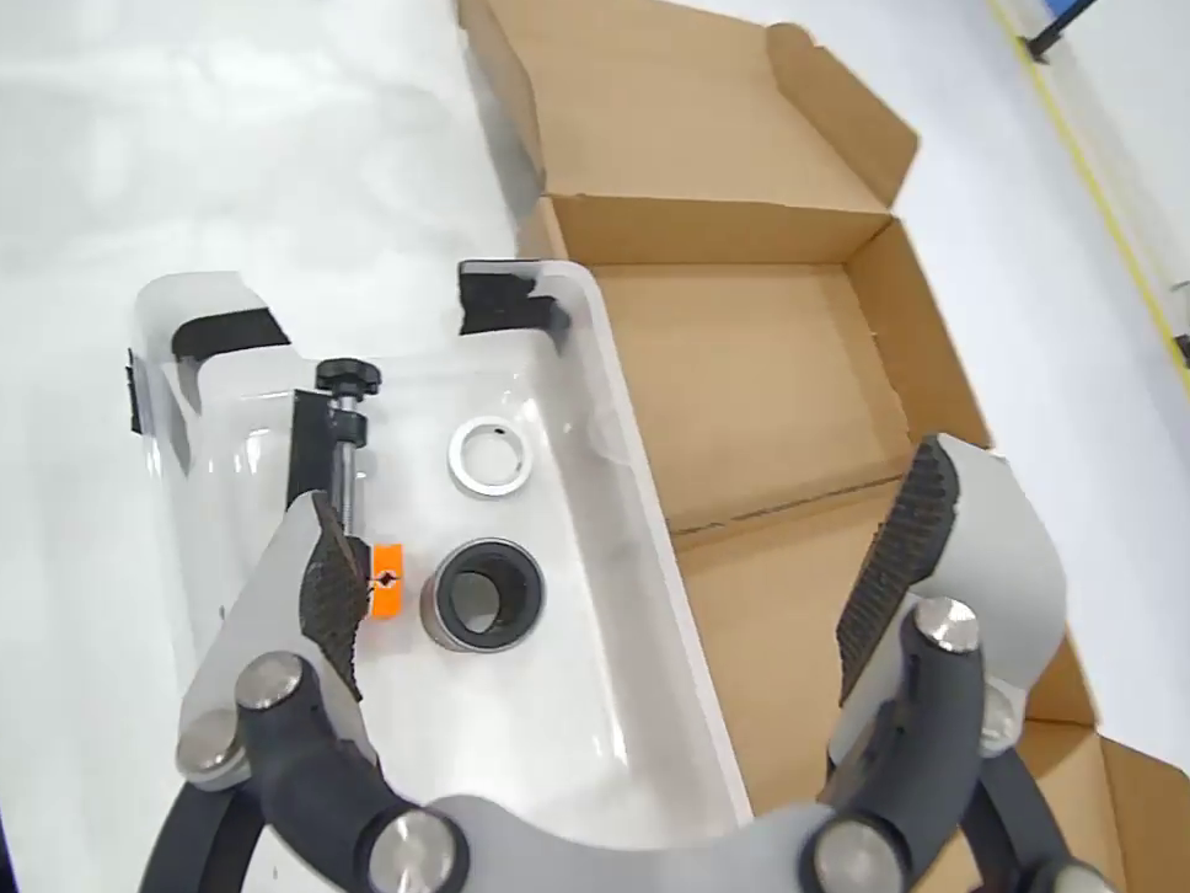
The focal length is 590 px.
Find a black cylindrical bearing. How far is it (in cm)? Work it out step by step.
Location: (515, 578)
Opposite edges: (421, 595), (543, 595)
Span in the image = 543 - 421 = 122 px
Physical span ≈ 6.1 cm
Depth = focal length × physical span / span in the image = 590 × 6.1 / 122 = 29.5 cm
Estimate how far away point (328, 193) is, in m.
0.364
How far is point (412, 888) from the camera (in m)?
0.054
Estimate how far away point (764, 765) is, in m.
0.365
